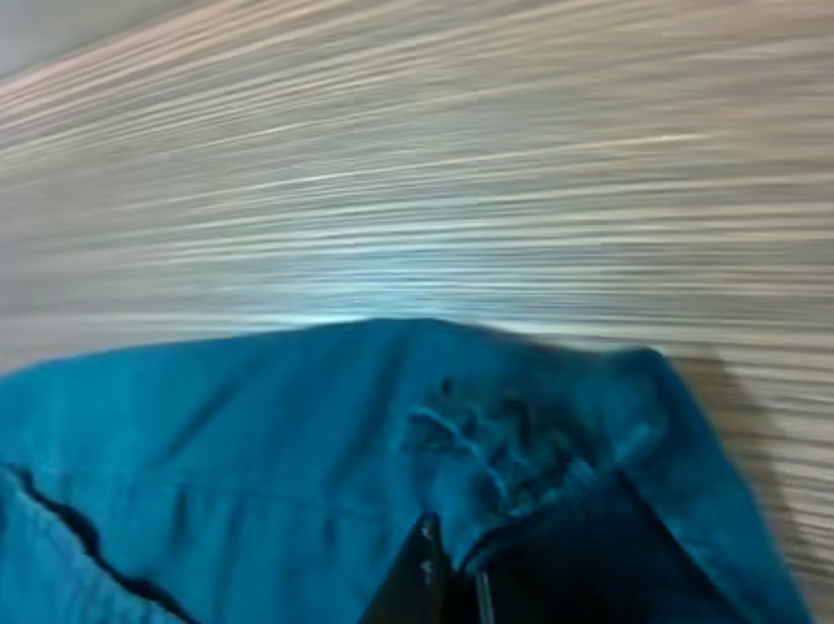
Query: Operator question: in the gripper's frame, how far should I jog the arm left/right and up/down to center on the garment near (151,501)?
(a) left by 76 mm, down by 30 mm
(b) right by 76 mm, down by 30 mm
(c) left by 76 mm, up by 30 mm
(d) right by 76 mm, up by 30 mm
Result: (a)
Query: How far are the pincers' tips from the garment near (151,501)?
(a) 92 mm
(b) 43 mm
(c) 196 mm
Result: (a)
